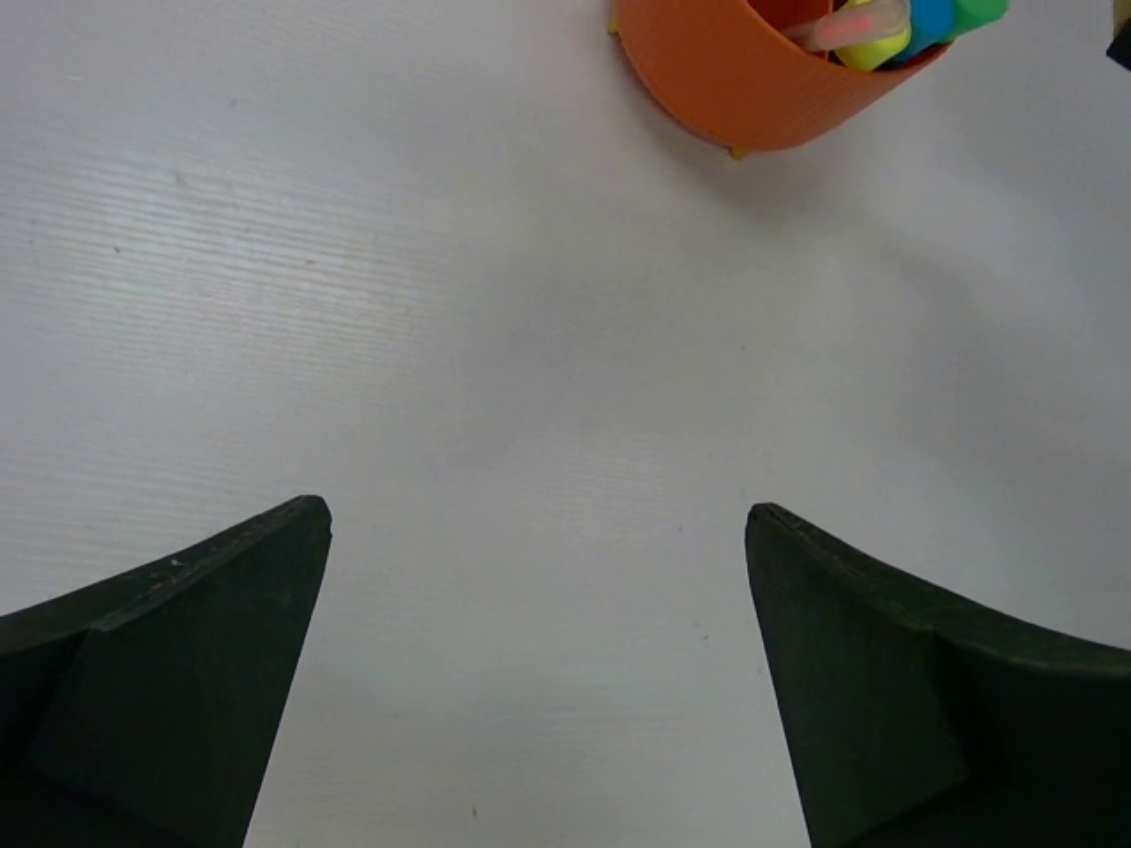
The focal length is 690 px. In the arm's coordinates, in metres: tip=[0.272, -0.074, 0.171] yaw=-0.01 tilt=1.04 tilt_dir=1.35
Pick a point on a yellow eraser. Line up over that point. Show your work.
Yellow eraser: pixel (866, 57)
Where the gripper would land: (421, 516)
Gap right in the picture: about 0.149 m
Gap up in the picture: about 0.177 m
Picture right, in the arm's axes = (cos(yaw), sin(yaw)) = (cos(-0.01), sin(-0.01)) = (1.000, -0.010)
Picture up, in the arm's axes = (-sin(yaw), cos(yaw)) = (0.010, 1.000)
Move = gap right * picture right + gap up * picture up = 0.149 * (1.000, -0.010) + 0.177 * (0.010, 1.000) = (0.151, 0.176) m
Goal = tip + move = (0.272, -0.074) + (0.151, 0.176) = (0.423, 0.102) m
Length of the move = sqrt(0.151^2 + 0.176^2) = 0.232 m
Lined up to begin with (within 0.02 m)? 0.232 >= 0.02, so no
